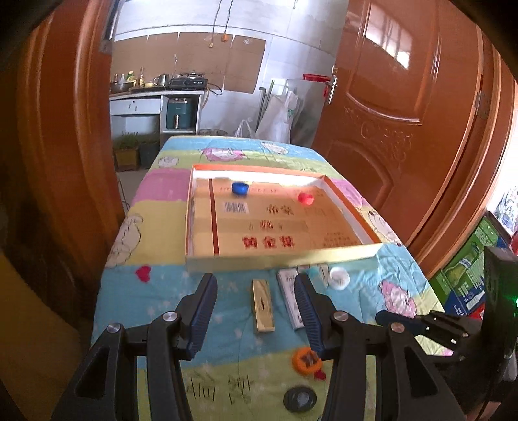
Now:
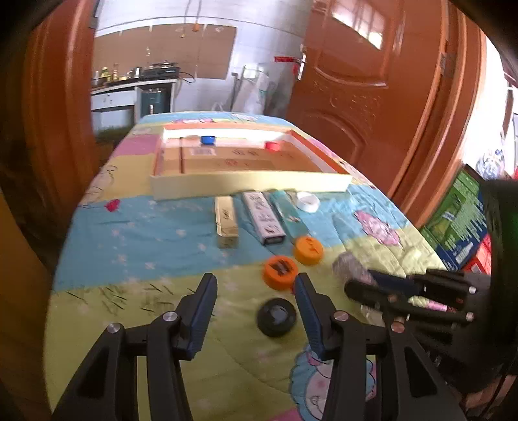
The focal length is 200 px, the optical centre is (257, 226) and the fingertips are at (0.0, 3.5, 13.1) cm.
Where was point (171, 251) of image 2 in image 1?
[210, 338]
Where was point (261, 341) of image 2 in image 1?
[286, 415]
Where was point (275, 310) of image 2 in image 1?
[300, 396]
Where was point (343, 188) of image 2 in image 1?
[372, 254]
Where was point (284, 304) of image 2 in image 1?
[308, 391]
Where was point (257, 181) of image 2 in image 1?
[293, 260]
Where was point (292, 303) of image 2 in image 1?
[313, 389]
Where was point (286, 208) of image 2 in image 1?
[318, 290]
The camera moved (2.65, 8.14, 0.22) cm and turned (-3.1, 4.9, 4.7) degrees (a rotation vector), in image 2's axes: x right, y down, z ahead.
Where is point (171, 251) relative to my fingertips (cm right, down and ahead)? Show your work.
In image 1: (210, 338)
Lens distortion: too large to triangulate
Depth ≈ 16.8 cm
Right of the camera ≈ -7.8 cm
Down from the camera ≈ 2.3 cm
Offset = (right, down, depth) − fingertips = (-7.8, 2.3, 16.8) − (0.0, 3.5, 13.1) = (-7.8, -1.2, 3.7) cm
Between the fingers? no
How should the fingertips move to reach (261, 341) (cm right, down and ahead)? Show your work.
In image 1: (286, 415)
Lens distortion: too large to triangulate
Depth ≈ 12.7 cm
Right of the camera ≈ 0.3 cm
Down from the camera ≈ 8.3 cm
Offset = (right, down, depth) − fingertips = (0.3, 8.3, 12.7) − (0.0, 3.5, 13.1) = (0.3, 4.8, -0.4) cm
Between the fingers? no
